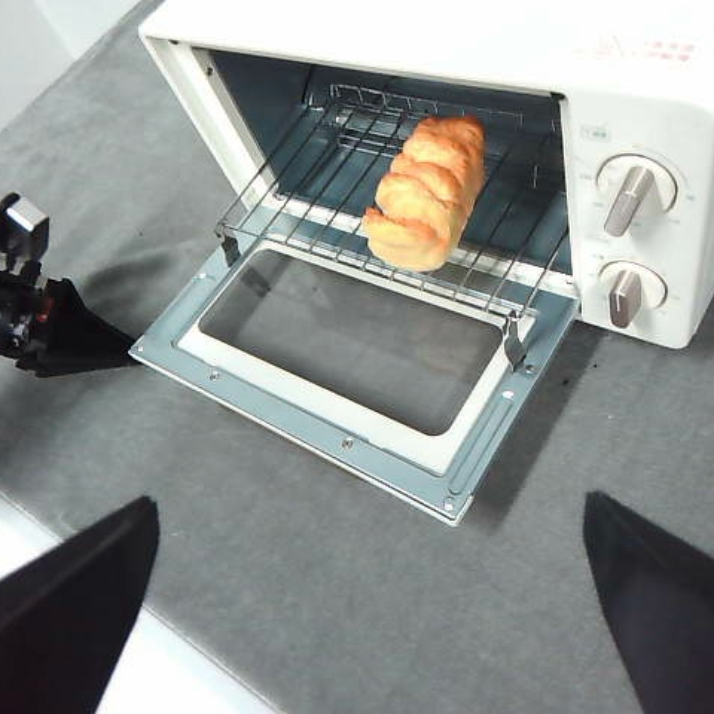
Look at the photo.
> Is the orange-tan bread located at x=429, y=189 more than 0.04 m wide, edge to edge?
yes
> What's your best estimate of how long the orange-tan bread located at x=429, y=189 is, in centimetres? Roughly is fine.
11
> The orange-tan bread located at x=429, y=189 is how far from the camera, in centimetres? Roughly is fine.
40
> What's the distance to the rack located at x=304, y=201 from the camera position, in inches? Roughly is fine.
21
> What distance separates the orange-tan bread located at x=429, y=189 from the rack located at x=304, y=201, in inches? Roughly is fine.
7
